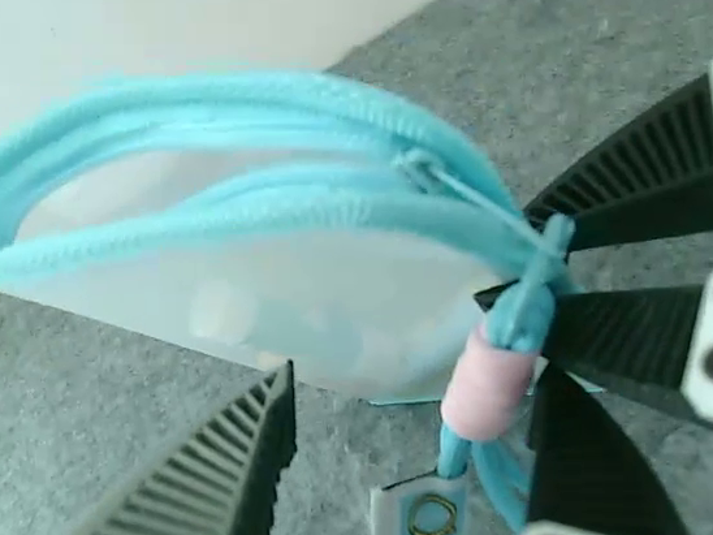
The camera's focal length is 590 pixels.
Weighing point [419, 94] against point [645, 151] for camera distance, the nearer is point [645, 151].
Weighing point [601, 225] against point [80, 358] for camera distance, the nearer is point [601, 225].
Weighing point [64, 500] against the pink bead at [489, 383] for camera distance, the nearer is the pink bead at [489, 383].
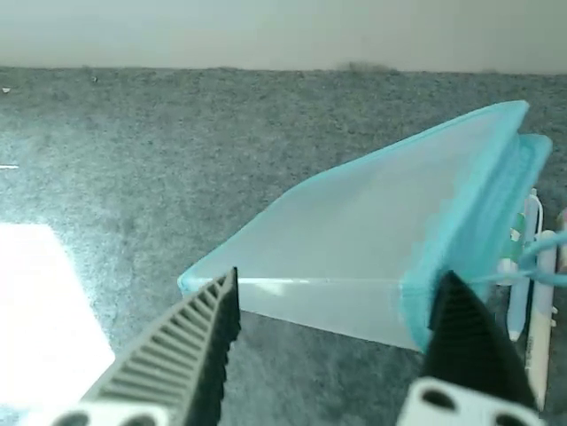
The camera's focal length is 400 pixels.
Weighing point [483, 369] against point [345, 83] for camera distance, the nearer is point [483, 369].
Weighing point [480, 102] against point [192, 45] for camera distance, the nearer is point [480, 102].
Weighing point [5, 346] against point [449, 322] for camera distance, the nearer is point [449, 322].
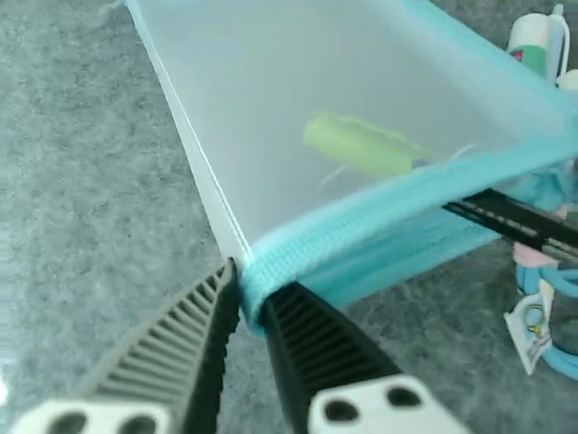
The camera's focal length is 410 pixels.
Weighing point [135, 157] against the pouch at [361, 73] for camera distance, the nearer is the pouch at [361, 73].
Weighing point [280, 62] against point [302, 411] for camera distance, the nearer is point [302, 411].
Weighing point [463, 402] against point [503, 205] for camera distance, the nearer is point [503, 205].
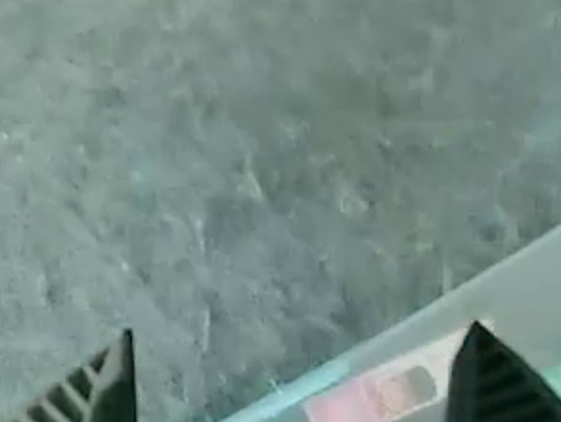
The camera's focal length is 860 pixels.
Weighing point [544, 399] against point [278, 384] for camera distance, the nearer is point [544, 399].
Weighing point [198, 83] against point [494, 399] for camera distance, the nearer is point [494, 399].
